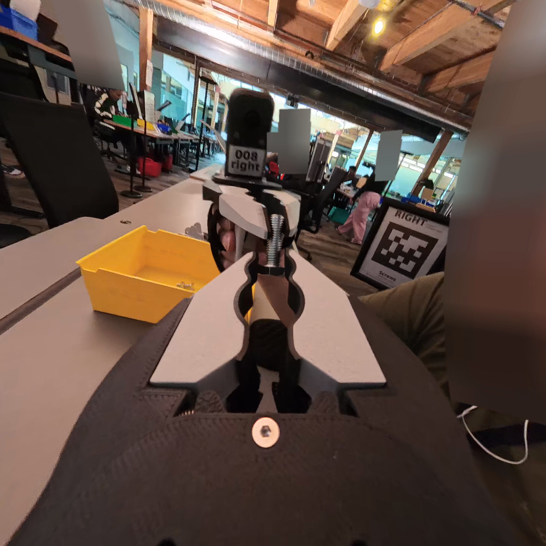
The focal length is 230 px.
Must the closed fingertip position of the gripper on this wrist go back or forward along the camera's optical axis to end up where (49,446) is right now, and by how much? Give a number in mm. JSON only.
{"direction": "forward", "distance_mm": 94}

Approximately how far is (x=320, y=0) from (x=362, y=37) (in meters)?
1.032

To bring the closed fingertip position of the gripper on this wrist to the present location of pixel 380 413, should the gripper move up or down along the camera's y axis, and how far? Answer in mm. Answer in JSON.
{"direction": "down", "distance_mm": 49}

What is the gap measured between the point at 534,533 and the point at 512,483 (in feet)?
0.116

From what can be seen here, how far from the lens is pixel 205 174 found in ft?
6.542

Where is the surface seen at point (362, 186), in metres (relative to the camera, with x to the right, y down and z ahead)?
(1.691, -1.648, 4.344)

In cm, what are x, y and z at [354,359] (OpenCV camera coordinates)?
(2.5, 2.6, 7.0)

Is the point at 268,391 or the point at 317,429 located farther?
the point at 268,391

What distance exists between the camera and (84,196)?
895mm

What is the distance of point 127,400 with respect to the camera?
60 mm

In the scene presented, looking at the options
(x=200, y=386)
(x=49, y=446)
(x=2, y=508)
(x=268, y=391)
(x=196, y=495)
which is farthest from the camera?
(x=268, y=391)

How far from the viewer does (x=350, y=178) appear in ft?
15.475

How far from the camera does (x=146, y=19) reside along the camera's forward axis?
4.540 metres

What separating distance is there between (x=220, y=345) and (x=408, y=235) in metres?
0.827

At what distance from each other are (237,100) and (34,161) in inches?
33.89

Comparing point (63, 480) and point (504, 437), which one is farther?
point (504, 437)

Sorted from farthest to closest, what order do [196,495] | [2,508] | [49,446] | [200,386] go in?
1. [49,446]
2. [2,508]
3. [200,386]
4. [196,495]

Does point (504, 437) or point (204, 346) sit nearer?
point (204, 346)

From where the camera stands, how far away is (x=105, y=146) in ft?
14.345

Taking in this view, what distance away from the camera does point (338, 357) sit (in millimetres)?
71

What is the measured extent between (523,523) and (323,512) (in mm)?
366

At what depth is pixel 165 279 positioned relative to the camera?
0.552 metres

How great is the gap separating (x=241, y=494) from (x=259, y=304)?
21.20 inches

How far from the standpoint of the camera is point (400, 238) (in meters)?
0.764

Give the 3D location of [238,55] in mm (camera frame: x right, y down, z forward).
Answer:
(-744, -4684, 4935)

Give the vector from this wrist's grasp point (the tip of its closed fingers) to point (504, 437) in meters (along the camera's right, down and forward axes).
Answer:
(0.264, 0.201, 0.108)

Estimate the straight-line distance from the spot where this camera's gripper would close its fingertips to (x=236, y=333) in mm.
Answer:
83
